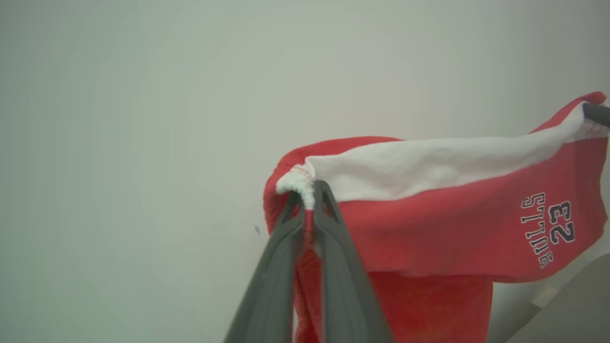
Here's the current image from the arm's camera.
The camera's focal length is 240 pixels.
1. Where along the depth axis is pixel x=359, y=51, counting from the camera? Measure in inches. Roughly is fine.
Approximately 12 in.
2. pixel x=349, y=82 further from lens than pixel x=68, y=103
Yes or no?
Yes.
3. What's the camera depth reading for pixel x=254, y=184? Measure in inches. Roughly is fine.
Approximately 10 in.
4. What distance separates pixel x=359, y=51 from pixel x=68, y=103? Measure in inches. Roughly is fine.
Approximately 12 in.
